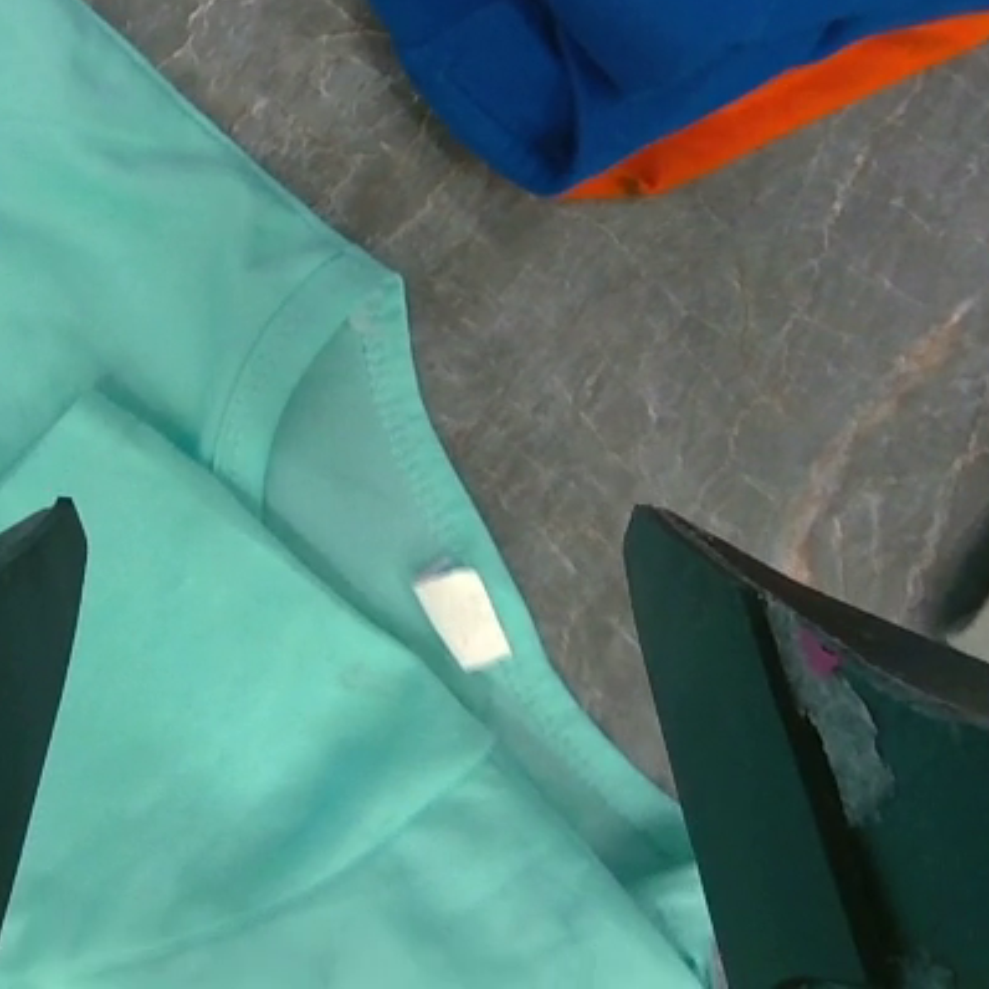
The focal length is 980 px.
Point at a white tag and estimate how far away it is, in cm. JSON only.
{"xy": [463, 617], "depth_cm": 25.2}
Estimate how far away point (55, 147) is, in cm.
25.9
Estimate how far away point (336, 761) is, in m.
0.256
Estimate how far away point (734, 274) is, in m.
0.279
